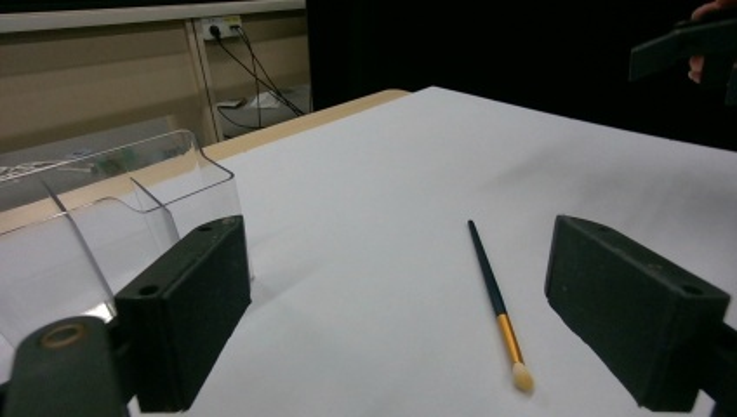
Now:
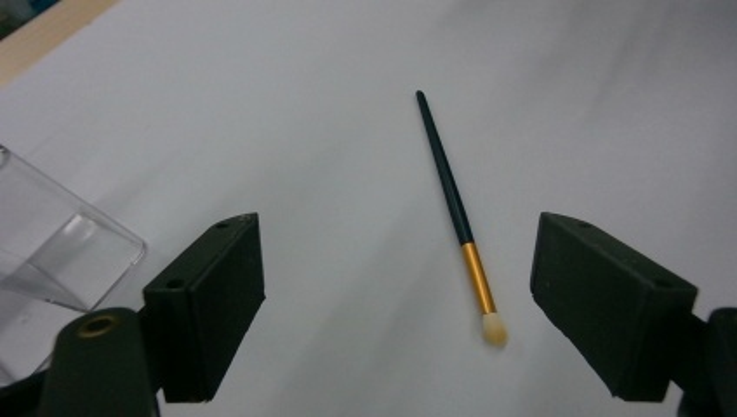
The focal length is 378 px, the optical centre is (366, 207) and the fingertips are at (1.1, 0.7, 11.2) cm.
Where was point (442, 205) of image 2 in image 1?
[482, 290]
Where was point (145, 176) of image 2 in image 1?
[262, 237]
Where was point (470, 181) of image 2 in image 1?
[507, 279]
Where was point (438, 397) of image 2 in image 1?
out of view
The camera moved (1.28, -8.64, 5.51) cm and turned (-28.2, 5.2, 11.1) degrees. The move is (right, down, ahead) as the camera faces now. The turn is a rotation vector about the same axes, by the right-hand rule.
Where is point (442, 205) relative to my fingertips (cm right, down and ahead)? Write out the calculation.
In image 1: (482, 290)
Lens distortion: small
Without the rotation = (482, 290) rotated by (28.2, -5.2, -11.1) degrees = (443, 80)
Shift in y = 80 − 205 = -125 px
Pixels from centre = 80 − 207 = -127 px
Depth = (focal length × move down − pixels from centre × move ahead) / shift = (378 × (-8.64) − (-127) × 5.51) / (-125) = (-3265.92 − (-699.77)) / (-125) = -2566.15 / (-125) = 20.5 cm
Right of the camera = (x − centre x) × depth / focal length = (442 − 366) × 20.5 / 378 = 4.1 cm
Down from the camera = (y − centre y) × depth / focal length = (205 − 207) × 20.5 / 378 = -0.1 cm
Offset = (right, down, depth) − fingertips = (4.1, -0.1, 20.5) − (1.1, 0.7, 11.2) = (3.0, -0.8, 9.3) cm
If I closed now, would that point be between the fingertips? no
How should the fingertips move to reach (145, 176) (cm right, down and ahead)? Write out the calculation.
In image 1: (262, 237)
Lens distortion: small
Without the rotation = (262, 237) rotated by (28.2, -5.2, -11.1) degrees = (203, 67)
Shift in y = 67 − 176 = -109 px
Pixels from centre = 67 − 207 = -140 px
Depth = (focal length × move down − pixels from centre × move ahead) / shift = (378 × (-8.64) − (-140) × 5.51) / (-109) = (-3265.92 − (-771.4)) / (-109) = -2494.52 / (-109) = 22.9 cm
Right of the camera = (x − centre x) × depth / focal length = (145 − 366) × 22.9 / 378 = -13.4 cm
Down from the camera = (y − centre y) × depth / focal length = (176 − 207) × 22.9 / 378 = -1.9 cm
Offset = (right, down, depth) − fingertips = (-13.4, -1.9, 22.9) − (1.1, 0.7, 11.2) = (-14.5, -2.6, 11.7) cm
If I closed now, would that point be between the fingertips? no
